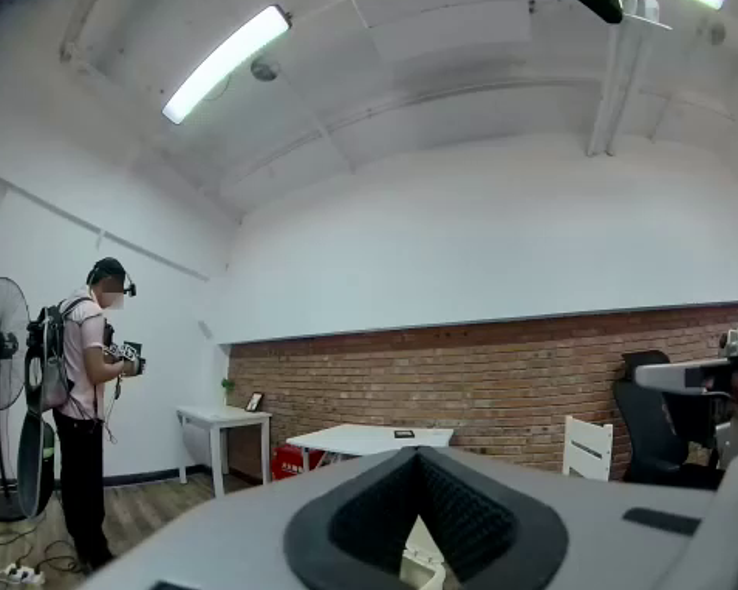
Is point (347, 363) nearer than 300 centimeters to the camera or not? yes
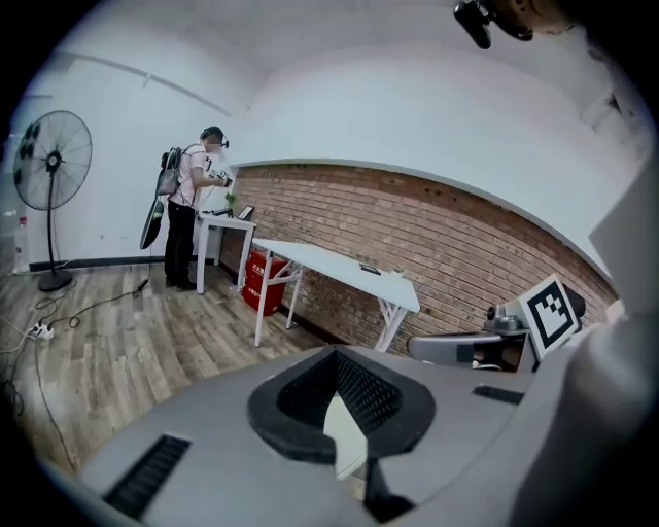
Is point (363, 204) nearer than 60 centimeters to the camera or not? no
